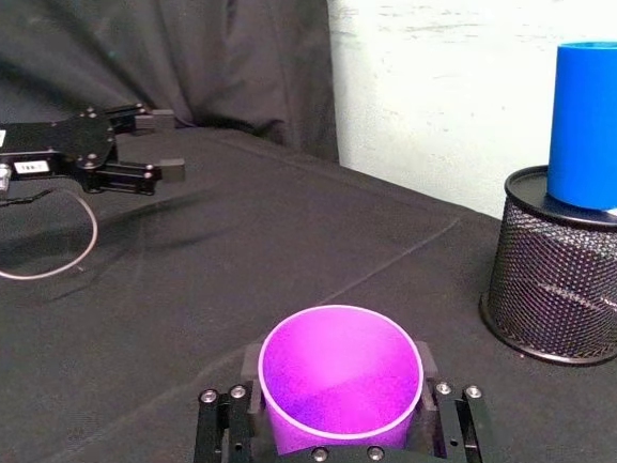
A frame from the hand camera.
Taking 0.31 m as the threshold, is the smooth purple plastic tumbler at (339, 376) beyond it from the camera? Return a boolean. False
